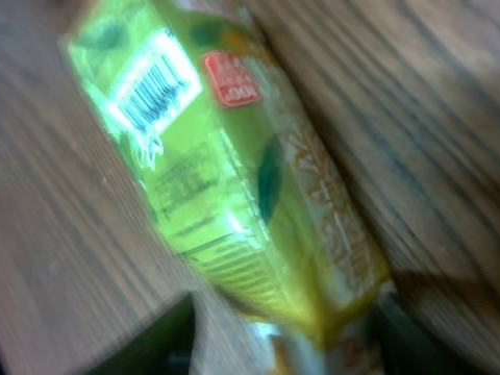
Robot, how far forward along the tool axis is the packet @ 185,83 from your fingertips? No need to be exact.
1 cm or so.

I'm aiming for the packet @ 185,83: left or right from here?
left

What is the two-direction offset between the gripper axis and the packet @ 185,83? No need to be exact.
It's 2 cm left and 6 cm up in the gripper's frame.

